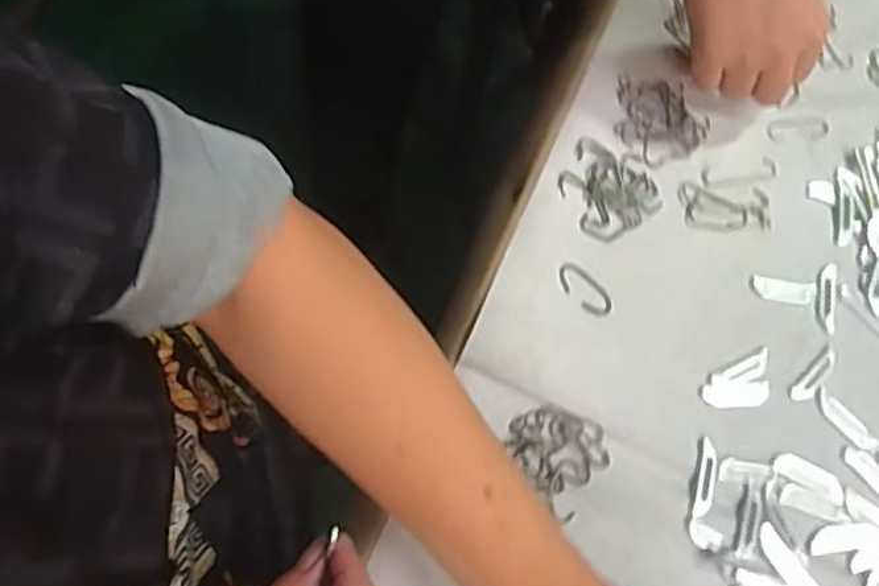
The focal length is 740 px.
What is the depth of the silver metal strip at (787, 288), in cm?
45.8
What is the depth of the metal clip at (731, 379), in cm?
43.8
